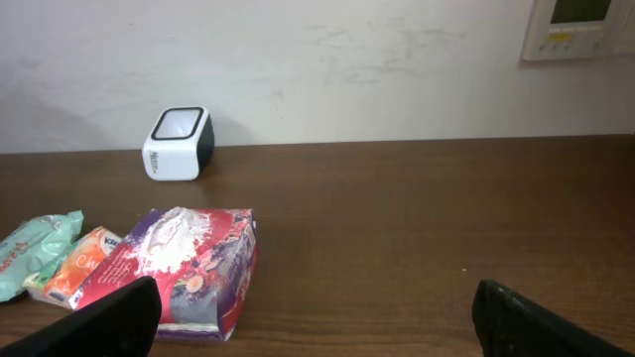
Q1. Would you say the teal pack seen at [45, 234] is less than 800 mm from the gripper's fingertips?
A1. yes

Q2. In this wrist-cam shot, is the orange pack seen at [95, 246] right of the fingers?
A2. no

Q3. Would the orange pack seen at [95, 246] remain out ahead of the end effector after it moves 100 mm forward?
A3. yes

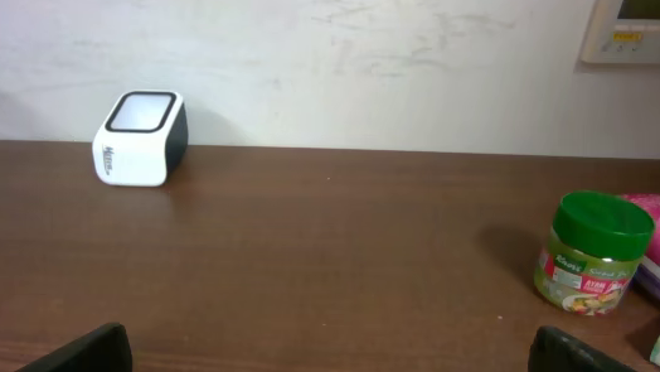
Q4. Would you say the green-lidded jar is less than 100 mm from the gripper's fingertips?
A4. no

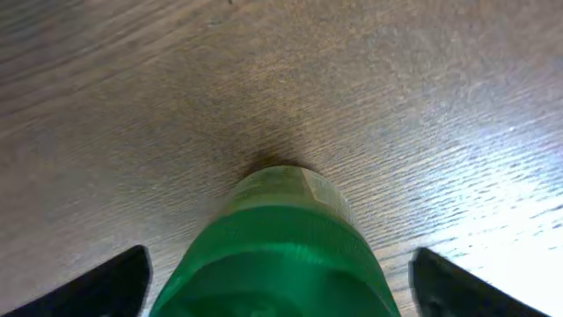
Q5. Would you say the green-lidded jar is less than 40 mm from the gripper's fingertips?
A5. yes

